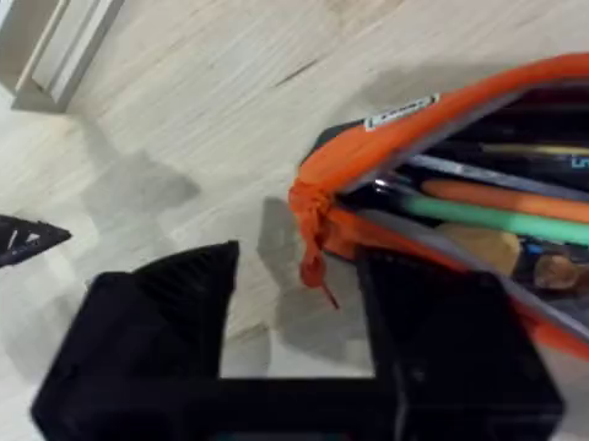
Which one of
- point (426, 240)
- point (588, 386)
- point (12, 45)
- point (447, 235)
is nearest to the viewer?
point (426, 240)

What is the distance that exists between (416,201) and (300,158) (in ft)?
0.273

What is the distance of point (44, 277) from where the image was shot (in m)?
0.351

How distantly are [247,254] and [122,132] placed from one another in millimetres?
125

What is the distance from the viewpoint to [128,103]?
31.1cm

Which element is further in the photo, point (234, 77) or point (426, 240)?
point (234, 77)

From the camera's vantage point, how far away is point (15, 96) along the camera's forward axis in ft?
0.948

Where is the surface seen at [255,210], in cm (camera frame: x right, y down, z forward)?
(-2.5, -0.7, 29.3)

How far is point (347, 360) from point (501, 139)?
0.529 ft

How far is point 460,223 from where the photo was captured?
0.224m

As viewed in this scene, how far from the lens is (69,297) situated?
347 mm

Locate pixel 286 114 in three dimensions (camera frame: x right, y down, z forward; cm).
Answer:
(-0.5, -6.7, 28.0)

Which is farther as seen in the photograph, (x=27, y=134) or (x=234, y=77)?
(x=27, y=134)

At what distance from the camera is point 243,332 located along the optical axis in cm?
30.6

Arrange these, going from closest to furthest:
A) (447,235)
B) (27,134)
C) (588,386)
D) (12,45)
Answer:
1. (447,235)
2. (588,386)
3. (12,45)
4. (27,134)

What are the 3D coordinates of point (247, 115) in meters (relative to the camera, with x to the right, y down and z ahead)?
(-0.030, -0.068, 0.288)

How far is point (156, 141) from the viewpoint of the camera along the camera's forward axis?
0.308 meters

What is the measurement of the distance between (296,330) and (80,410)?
20.3cm

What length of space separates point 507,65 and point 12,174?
0.355m

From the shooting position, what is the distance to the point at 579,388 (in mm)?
251

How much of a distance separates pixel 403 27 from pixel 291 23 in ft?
0.219

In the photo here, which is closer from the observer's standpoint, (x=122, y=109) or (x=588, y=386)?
(x=588, y=386)

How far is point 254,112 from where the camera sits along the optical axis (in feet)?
0.937
